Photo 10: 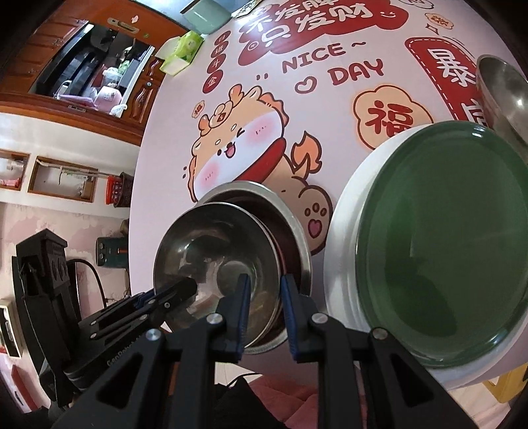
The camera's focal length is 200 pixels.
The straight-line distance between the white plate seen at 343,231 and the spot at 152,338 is 141 millimetres.
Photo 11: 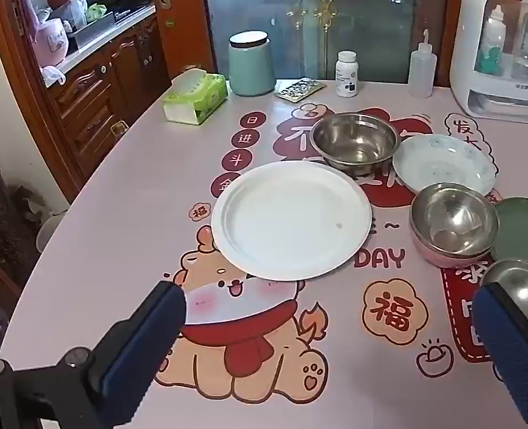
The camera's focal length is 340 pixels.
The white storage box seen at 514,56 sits 525 millimetres from the camera.
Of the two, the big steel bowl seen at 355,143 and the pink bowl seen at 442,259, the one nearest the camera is the pink bowl.
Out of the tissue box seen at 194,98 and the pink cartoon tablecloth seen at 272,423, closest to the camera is the pink cartoon tablecloth.
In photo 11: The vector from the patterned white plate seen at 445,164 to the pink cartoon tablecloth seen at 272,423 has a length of 488 millimetres.
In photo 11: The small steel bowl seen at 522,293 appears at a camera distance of 316 millimetres.
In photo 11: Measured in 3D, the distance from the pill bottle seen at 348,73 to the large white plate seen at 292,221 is 397 millimetres.
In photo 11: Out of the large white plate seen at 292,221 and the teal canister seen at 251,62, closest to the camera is the large white plate.
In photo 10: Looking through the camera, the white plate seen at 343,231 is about 147 millimetres away.
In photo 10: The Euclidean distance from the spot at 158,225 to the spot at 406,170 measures 383 millimetres.
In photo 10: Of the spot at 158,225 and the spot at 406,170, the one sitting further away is the spot at 158,225.
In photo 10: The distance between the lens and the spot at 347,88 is 170 millimetres.
